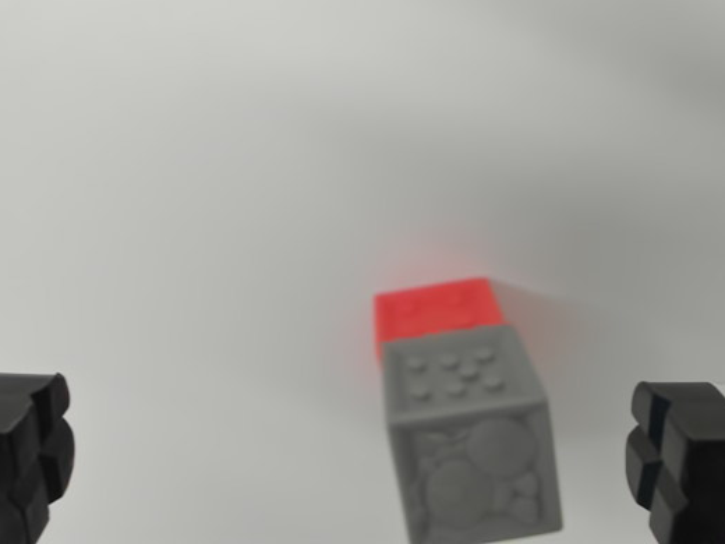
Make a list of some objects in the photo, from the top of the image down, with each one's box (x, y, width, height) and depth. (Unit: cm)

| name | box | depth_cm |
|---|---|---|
| red block | [375, 279, 130, 75] | 31.0 |
| gray block | [382, 325, 180, 219] | 23.0 |

